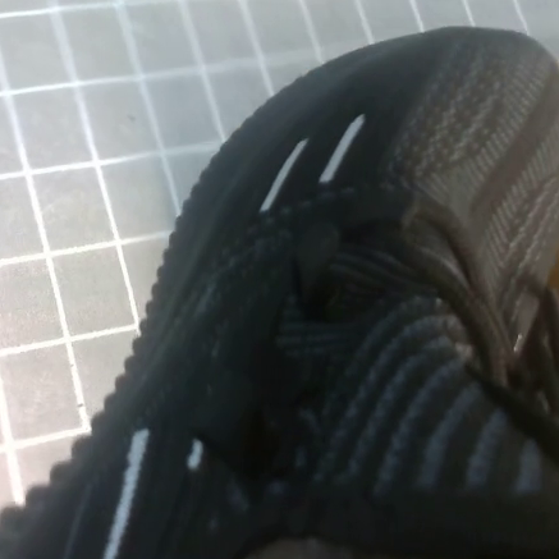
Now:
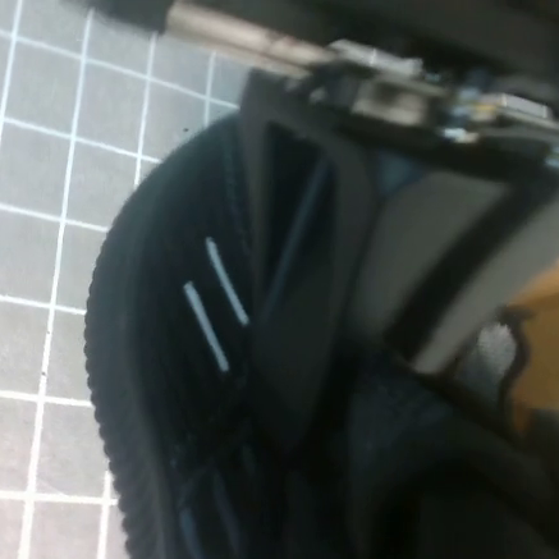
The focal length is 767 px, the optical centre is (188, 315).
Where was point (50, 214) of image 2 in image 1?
[33, 253]
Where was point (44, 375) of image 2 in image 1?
[82, 406]
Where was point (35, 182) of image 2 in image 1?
[8, 228]
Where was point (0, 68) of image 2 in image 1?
out of view
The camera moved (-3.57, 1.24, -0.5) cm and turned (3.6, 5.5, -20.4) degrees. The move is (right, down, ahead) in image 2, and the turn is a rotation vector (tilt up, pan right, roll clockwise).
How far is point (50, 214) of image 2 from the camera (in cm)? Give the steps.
Same point in image 1: (33, 253)
Lens distortion: small
With the camera's turn undone = (33, 253) rotated by (-3.6, -5.5, 20.4) degrees = (-19, 235)
Shift in x = -19 - 50 = -69 px
Pixels from centre = -19 - 188 = -207 px
Depth = (focal length · move right - pixels from centre · move ahead) / shift = (767 · (-3.57) - (-207) · (-0.5)) / (-69) = (-2738.19 - 103.5) / (-69) = -2841.69 / (-69) = 41.2 cm
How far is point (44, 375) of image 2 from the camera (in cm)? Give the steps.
Same point in image 1: (82, 406)
Lens distortion: small
With the camera's turn undone = (82, 406) rotated by (-3.6, -5.5, 20.4) degrees = (-29, 399)
Shift in x = -29 - 44 = -73 px
Pixels from centre = -29 - 188 = -217 px
Depth = (focal length · move right - pixels from centre · move ahead) / shift = (767 · (-3.57) - (-217) · (-0.5)) / (-73) = (-2738.19 - 108.5) / (-73) = -2846.69 / (-73) = 39.0 cm
